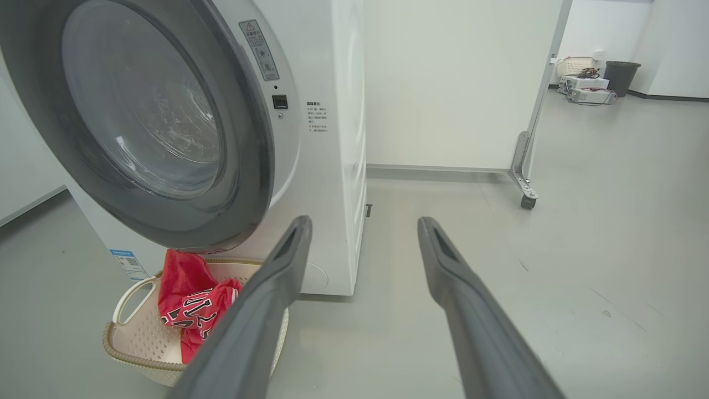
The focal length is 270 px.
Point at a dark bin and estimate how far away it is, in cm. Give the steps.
Location: (620, 77)
Edges: (605, 68), (631, 81)
Size in the image = √((631 − 605)² + (81 − 68)²) = 29 px
Actual size ≈ 23.9 cm
Distance from the camera = focal length × actual size / size in the image = 270 × 23.9 / 29 = 222.5 cm
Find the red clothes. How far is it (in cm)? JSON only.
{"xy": [189, 305], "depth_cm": 49.2}
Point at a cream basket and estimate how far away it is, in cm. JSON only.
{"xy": [138, 332], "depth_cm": 48.9}
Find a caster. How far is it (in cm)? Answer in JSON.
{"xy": [528, 201], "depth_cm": 93.3}
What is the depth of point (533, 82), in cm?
85.1
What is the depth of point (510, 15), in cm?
76.1
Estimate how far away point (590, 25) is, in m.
2.37
